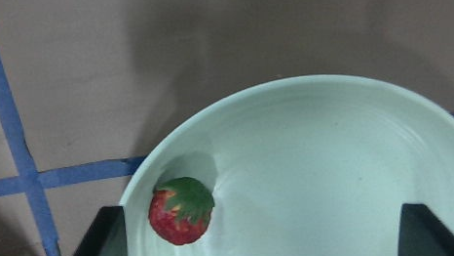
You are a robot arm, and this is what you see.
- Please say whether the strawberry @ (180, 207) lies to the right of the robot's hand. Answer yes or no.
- no
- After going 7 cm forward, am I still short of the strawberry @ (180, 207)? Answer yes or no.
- no
